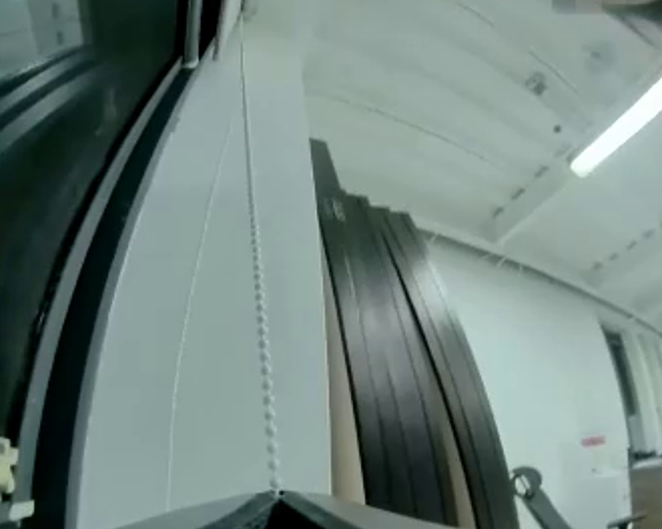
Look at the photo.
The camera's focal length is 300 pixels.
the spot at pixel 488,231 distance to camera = 2.75 metres.
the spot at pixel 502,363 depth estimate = 2.12 metres.
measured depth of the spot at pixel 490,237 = 2.73 metres.
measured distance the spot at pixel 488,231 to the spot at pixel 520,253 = 0.54 metres.
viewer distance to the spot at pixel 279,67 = 0.82 metres.
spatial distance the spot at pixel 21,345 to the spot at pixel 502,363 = 2.59 metres.
